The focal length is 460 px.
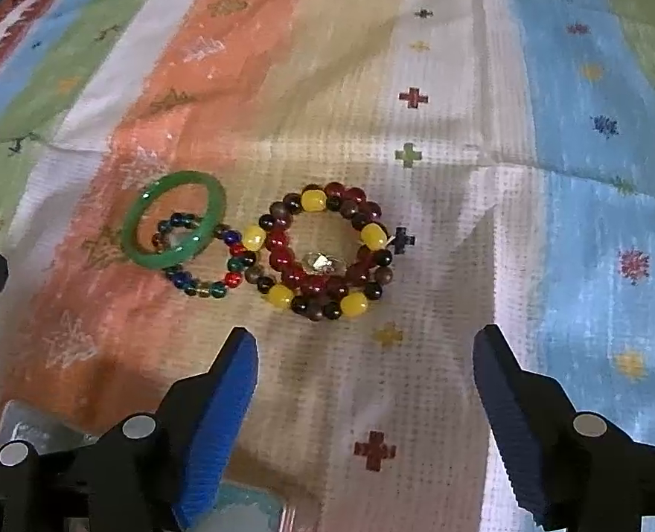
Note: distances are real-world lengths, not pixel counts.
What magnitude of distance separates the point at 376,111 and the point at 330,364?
17.1cm

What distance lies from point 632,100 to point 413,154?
192 millimetres

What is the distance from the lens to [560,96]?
288mm

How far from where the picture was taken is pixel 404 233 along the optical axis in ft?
0.840

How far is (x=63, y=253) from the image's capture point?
0.283m

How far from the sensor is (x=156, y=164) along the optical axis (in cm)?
31.1

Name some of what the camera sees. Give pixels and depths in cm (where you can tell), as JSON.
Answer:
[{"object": "bangle", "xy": [172, 221]}, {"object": "big bracelet", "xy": [329, 251]}, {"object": "small bracelet", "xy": [210, 277]}, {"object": "striped cloth", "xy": [597, 129], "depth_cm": 27.3}]

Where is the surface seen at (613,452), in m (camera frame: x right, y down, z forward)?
(0.049, 0.034, 0.065)

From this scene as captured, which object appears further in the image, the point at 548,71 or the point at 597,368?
the point at 548,71

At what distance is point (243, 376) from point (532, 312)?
0.169 m

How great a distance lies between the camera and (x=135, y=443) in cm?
7.6

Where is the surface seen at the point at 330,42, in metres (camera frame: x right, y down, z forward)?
(0.000, -0.183, 0.345)

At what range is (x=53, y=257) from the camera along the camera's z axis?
28.2 centimetres

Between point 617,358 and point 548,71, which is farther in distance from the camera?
point 548,71

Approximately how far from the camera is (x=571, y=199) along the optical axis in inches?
9.60

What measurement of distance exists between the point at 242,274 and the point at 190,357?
57 mm

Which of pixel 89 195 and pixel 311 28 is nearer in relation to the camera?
pixel 89 195

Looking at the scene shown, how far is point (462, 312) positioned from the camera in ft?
0.750
